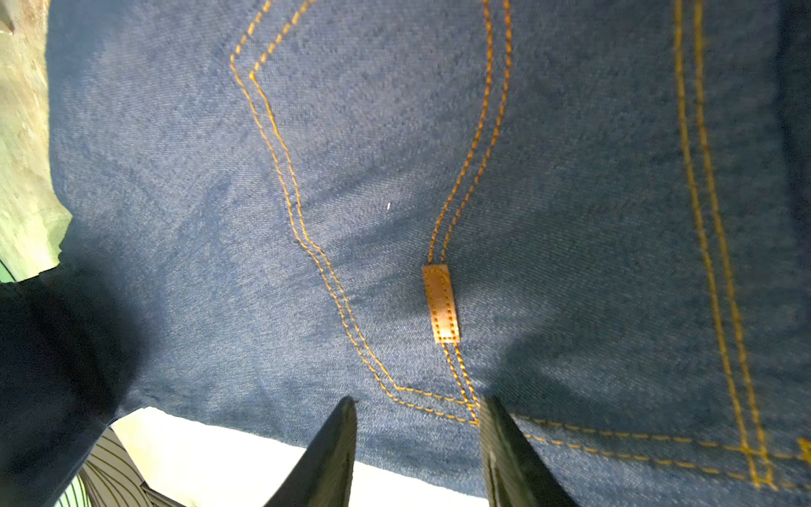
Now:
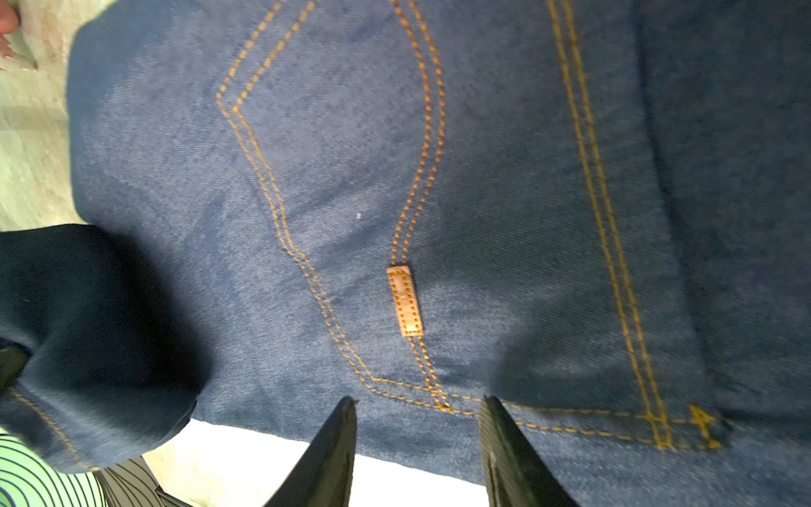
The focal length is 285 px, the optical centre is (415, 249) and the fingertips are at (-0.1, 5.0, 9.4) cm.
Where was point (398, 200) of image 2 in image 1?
[439, 188]
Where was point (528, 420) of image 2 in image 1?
[587, 443]
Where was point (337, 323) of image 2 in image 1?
[356, 325]
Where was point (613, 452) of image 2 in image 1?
[693, 486]
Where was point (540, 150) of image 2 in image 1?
[625, 134]
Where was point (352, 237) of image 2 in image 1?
[379, 230]
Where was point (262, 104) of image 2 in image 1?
[284, 71]
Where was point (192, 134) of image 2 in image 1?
[196, 106]
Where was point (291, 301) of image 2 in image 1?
[301, 298]
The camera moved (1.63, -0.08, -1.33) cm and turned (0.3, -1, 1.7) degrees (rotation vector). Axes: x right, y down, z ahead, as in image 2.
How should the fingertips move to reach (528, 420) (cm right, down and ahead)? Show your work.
Same point in image 1: (587, 443)
Lens distortion: small
Corrected for the turn = (587, 443) rotated by (-0.3, 1, -1.7) degrees = (600, 442)
Disparity in x = 600 − 528 = 72 px
Pixels from centre = 600 − 415 = 185 px
Depth = (focal length × move right − pixels from centre × move ahead) ÷ disparity = (285 × 1.63 − 185 × (-1.33)) ÷ 72 = (464.55 − (-246.05)) ÷ 72 = 710.6 ÷ 72 = 9.9 cm
Right of the camera ≈ 3.9 cm
Down from the camera ≈ 5.5 cm
Offset = (right, down, depth) − fingertips = (3.9, 5.5, 9.9) − (-0.1, 5.0, 9.4) = (4.0, 0.5, 0.5) cm
Between the fingers? maybe
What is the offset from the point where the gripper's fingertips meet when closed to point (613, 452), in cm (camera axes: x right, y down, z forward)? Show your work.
Same point in image 1: (693, 486)
Lens distortion: small
Corrected for the turn = (693, 486) rotated by (-0.3, 1, -1.7) degrees = (711, 484)
Disparity in x = 711 − 613 = 98 px
Pixels from centre = 711 − 415 = 296 px
Depth = (focal length × move right − pixels from centre × move ahead) ÷ disparity = (285 × 1.63 − 296 × (-1.33)) ÷ 98 = (464.55 − (-393.68)) ÷ 98 = 858.23 ÷ 98 = 8.8 cm
Right of the camera ≈ 6.1 cm
Down from the camera ≈ 5.9 cm
Offset = (right, down, depth) − fingertips = (6.1, 5.9, 8.8) − (-0.1, 5.0, 9.4) = (6.2, 0.9, -0.6) cm
Between the fingers? no
